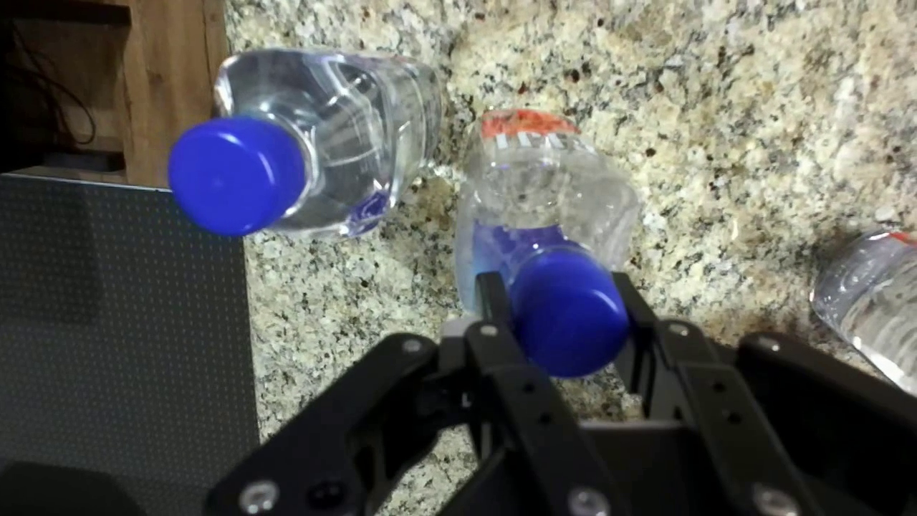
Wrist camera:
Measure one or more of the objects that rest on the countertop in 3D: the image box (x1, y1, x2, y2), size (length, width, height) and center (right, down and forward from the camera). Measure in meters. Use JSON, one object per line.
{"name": "clear plastic bottle", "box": [169, 49, 441, 237], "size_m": [0.063, 0.049, 0.183], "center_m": [-0.038, -0.055, 0.213]}

